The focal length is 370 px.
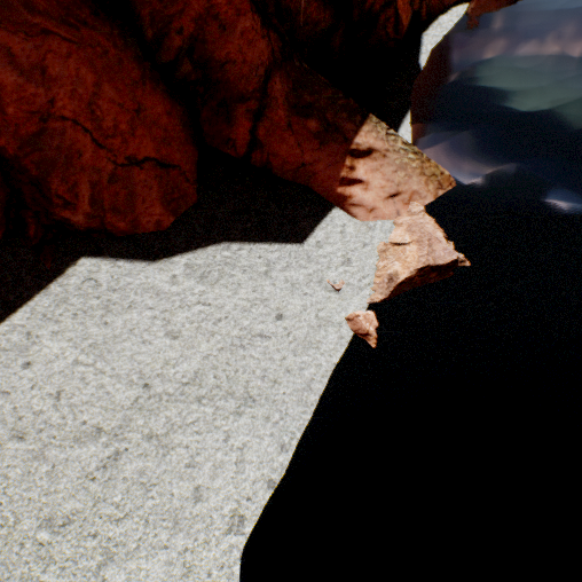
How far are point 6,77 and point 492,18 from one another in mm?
22039

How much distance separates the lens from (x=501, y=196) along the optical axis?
34.0ft

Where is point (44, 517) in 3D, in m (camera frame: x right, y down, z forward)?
(-3.99, 3.63, 6.20)

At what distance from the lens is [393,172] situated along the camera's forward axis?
1066cm

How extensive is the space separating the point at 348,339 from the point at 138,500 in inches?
196

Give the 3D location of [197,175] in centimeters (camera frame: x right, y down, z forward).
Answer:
(-255, -317, 977)

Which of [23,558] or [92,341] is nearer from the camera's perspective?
[23,558]

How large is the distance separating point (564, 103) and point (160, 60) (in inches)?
541

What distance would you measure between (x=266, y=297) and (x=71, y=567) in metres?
5.61

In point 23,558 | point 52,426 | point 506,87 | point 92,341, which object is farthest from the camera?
point 506,87

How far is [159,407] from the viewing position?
716 centimetres

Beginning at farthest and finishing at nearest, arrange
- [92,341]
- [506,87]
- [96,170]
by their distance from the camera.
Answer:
[506,87]
[96,170]
[92,341]

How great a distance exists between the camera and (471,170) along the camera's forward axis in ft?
36.8

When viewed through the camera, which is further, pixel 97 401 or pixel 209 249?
pixel 209 249

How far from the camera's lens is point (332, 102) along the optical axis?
11065 millimetres

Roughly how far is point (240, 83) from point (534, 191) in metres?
8.96

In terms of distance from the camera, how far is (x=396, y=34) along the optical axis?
1621 centimetres

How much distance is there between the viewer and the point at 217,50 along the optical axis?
9978mm

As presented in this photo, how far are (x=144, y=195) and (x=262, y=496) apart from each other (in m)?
7.01

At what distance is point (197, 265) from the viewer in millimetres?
8622

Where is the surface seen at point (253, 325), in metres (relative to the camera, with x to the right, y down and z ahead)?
(-0.83, 0.75, 8.23)

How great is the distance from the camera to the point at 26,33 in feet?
26.0

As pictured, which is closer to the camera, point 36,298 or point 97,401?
point 97,401
